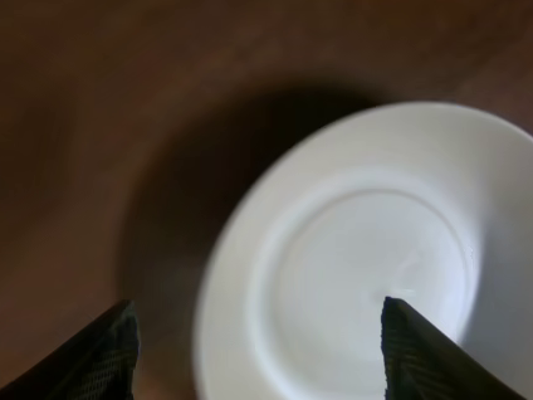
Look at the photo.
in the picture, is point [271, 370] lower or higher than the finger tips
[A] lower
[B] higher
A
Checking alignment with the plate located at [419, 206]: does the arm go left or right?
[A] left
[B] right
B
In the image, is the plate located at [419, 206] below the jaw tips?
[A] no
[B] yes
A
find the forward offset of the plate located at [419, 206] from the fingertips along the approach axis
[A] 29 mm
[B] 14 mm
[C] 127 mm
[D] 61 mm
C
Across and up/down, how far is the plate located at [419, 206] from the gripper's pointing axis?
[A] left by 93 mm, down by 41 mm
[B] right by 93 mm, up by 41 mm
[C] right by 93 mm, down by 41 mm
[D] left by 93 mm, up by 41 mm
C
